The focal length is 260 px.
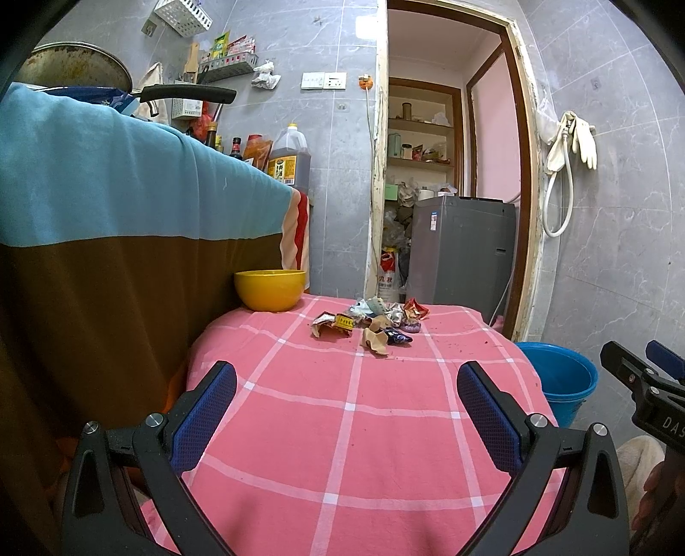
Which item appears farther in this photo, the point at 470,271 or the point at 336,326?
the point at 470,271

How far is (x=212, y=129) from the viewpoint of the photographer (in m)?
0.626

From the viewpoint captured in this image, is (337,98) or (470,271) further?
(470,271)

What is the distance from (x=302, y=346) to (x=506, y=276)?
131.0cm

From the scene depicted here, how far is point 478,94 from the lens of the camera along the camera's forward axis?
1420mm

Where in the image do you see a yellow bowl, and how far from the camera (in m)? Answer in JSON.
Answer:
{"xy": [270, 290], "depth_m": 0.401}

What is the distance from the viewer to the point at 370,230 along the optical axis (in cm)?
86.8

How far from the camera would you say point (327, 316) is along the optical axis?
1.244ft

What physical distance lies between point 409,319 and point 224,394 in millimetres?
367

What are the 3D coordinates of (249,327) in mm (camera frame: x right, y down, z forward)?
(-126, 53, 331)

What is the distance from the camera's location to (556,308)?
0.821 metres

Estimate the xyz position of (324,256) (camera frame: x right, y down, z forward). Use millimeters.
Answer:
(-66, -107, 890)

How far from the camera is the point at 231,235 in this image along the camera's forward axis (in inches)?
13.39

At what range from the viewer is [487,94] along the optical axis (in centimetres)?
127.6

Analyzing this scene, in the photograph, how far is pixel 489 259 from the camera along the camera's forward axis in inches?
47.80

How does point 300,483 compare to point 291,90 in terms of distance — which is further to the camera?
point 291,90

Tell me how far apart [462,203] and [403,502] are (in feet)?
4.203

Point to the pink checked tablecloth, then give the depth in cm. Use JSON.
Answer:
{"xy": [343, 428], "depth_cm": 19.5}

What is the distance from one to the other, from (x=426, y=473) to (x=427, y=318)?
0.341 meters
